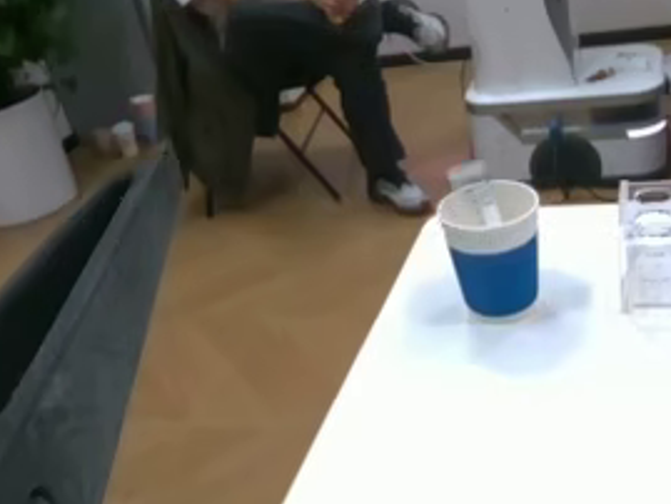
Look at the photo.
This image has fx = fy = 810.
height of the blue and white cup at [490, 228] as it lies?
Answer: Its top is 0.088 meters up.
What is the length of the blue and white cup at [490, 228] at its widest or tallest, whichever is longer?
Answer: Around 0.105 meters long.
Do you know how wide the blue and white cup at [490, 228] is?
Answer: Looks like 0.065 meters.
